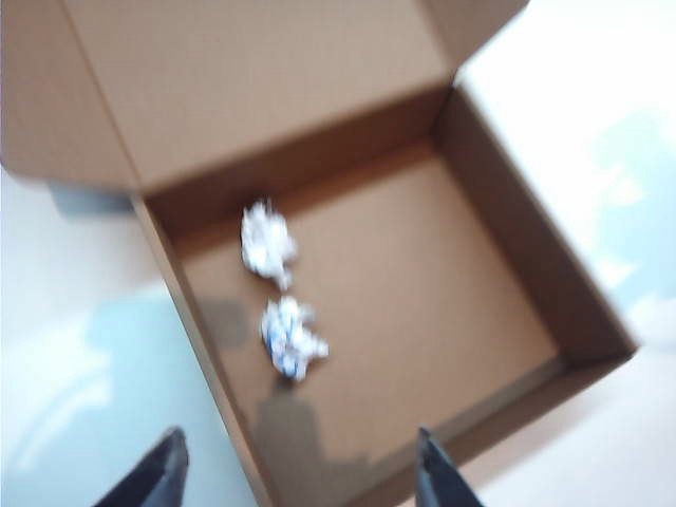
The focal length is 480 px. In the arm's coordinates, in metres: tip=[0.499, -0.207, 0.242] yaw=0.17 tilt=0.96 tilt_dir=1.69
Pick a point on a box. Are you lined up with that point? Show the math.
Box: at (463, 321)
Where the gripper would land if lowered straight down: (299, 473)
Gap right in the image ~ 0.100 m
Gap up in the image ~ 0.092 m
Image right, in the arm's axes = (cos(yaw), sin(yaw)) = (cos(0.17), sin(0.17)) = (0.986, 0.169)
Image up, in the arm's axes = (-sin(yaw), cos(yaw)) = (-0.169, 0.986)
Move = gap right * image right + gap up * image up = 0.100 * (0.986, 0.169) + 0.092 * (-0.169, 0.986) = (0.083, 0.108) m
New position = tip + move = (0.499, -0.207) + (0.083, 0.108) = (0.582, -0.099) m
Distance to move = sqrt(0.083**2 + 0.108**2) = 0.136 m
Lined up (within 0.02 m)? 0.136 >= 0.02, so no
